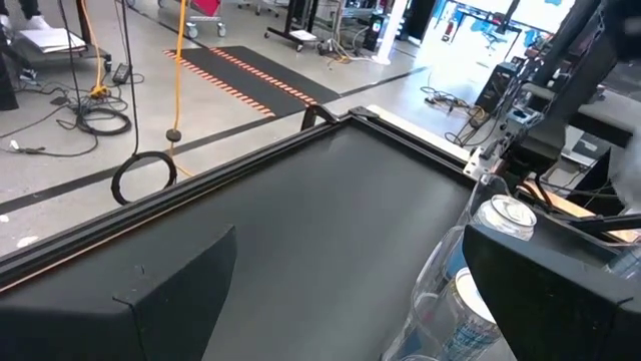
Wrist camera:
### What is the projected distance from the fingertips to the can at 464,319 along the approach direction? (Unit: m) Reply in plain English.
Along the gripper's pointing direction, the can at 464,319 lies ahead of the fingertips by 0.101 m.

### Please tell me how far I should go up or down in the end effector's frame to center on the can at 464,319. (Unit: m) Reply in plain English.
The up/down offset of the can at 464,319 from the tool axis, in the gripper's own frame, is 0.126 m down.

### How far must the arm move sideways so the gripper is aligned with the can at 464,319? (Unit: m) Reply in plain English.
To line the gripper up with the can at 464,319, it needs to move 0.098 m to the right.

